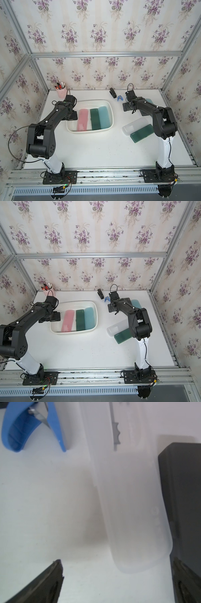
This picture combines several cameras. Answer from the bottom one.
the clip at pixel x=32, y=428 less than 12 centimeters from the end effector fingertips
no
Give the end-effector-frame move to the translucent case at pixel x=133, y=515, all three parts. No need to be exact.
right by 2 centimeters / up by 1 centimeter / forward by 6 centimeters
On the wrist camera, does the arm need to shift up or down to be pointed dead at the black case at pixel x=194, y=506?
up
How far is the black case at pixel x=194, y=506 displaced sideways from the gripper fingers? No need to be exact.
right by 9 centimeters
Give me the range from the camera to the black case at pixel x=194, y=506. No need to be exact.
about 14 centimeters
